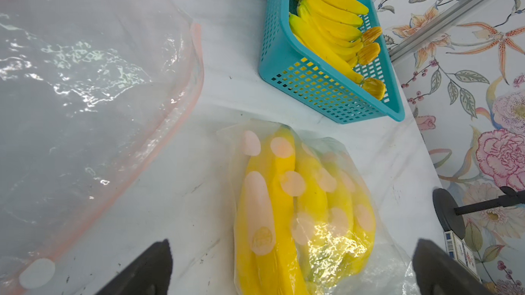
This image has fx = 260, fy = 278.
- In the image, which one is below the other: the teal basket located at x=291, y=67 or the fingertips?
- The fingertips.
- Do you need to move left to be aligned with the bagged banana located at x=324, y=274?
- Nope.
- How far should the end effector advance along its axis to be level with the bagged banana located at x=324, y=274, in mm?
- 74 millimetres.
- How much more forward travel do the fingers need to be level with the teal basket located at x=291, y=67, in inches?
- 10 inches.
